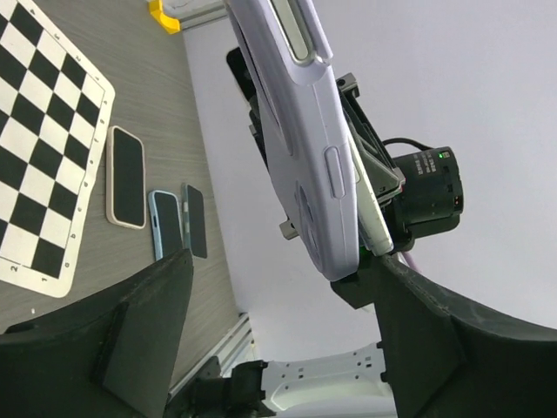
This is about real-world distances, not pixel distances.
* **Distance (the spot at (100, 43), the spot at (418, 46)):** 62.0 cm
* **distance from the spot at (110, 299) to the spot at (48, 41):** 52.6 cm
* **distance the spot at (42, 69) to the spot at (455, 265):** 81.9 cm
